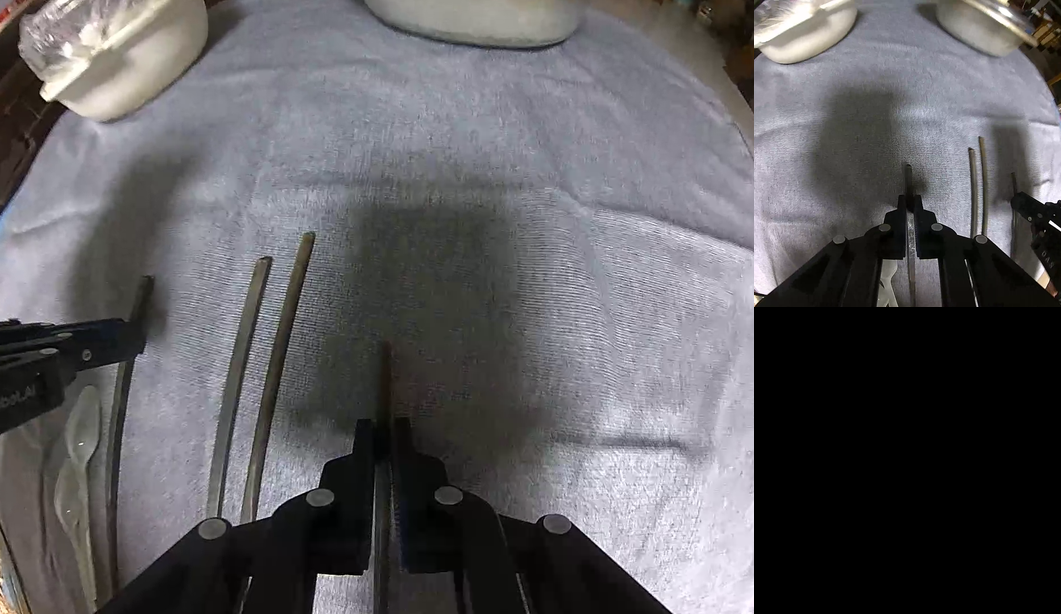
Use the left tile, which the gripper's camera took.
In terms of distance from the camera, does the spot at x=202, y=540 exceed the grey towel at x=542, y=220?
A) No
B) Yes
A)
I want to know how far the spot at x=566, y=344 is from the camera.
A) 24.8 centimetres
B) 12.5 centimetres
B)
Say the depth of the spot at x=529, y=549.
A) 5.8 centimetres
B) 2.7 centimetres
A)
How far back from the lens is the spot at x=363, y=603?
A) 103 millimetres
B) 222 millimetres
A)
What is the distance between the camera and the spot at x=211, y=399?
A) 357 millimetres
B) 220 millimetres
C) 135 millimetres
C)
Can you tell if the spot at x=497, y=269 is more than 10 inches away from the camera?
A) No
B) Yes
A)
